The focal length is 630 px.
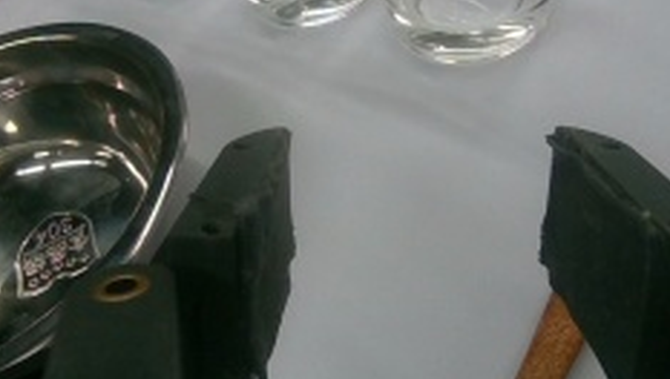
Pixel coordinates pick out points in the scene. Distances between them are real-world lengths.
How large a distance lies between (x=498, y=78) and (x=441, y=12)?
3.3cm

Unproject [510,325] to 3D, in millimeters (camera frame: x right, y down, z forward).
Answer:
(49, 38, 175)

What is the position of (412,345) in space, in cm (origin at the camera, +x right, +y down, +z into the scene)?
(2.2, 4.4, 17.9)

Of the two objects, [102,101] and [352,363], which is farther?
[102,101]

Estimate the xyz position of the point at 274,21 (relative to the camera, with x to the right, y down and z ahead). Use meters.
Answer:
(-0.026, -0.072, 0.265)

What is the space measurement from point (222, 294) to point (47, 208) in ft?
0.61

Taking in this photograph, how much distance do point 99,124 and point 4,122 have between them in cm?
3.6

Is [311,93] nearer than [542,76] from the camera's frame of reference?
No

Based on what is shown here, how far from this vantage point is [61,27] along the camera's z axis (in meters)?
0.22

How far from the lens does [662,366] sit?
2.92 inches

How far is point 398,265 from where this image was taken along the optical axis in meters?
0.19

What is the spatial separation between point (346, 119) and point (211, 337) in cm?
16.1

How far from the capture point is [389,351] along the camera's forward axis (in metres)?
0.18

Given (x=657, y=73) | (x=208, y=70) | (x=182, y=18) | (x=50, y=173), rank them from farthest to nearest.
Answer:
1. (x=182, y=18)
2. (x=208, y=70)
3. (x=50, y=173)
4. (x=657, y=73)

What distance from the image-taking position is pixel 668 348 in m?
0.07

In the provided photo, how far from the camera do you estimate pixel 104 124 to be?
9.02 inches

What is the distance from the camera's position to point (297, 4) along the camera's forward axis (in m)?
0.26

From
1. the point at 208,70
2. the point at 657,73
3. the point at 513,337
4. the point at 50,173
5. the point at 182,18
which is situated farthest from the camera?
the point at 182,18

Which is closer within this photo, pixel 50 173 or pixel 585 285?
pixel 585 285

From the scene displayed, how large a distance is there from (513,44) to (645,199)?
163mm

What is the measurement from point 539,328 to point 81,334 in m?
0.13

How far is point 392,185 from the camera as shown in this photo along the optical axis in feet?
0.69

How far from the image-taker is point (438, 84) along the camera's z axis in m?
0.23
